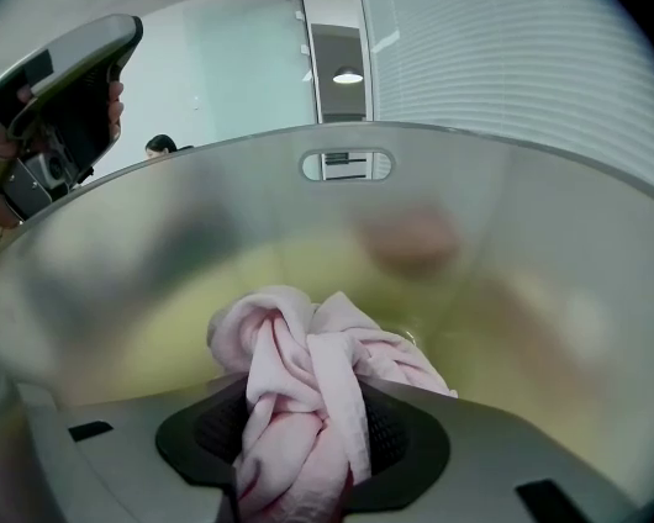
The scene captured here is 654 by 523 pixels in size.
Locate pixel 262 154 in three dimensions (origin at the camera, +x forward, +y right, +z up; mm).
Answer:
(168, -62, 108)

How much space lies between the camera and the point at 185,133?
1.15 m

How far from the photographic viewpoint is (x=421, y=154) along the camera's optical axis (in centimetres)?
15.1

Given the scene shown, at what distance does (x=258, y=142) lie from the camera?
6.37 inches

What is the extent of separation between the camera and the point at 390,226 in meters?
0.19

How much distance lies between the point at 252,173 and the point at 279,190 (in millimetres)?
34

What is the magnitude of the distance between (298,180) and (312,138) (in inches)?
1.67

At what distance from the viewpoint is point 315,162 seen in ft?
5.42

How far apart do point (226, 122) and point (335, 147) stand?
1.72 m

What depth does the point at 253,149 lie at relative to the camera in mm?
165

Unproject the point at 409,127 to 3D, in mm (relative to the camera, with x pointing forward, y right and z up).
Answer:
(142, 73, 117)

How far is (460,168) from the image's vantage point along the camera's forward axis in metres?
0.15

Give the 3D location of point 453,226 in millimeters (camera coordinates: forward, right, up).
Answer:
(177, 131, 38)

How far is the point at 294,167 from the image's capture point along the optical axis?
0.564 ft

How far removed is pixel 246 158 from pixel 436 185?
0.609 feet

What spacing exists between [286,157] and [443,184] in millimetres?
149

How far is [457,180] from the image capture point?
6.01 inches
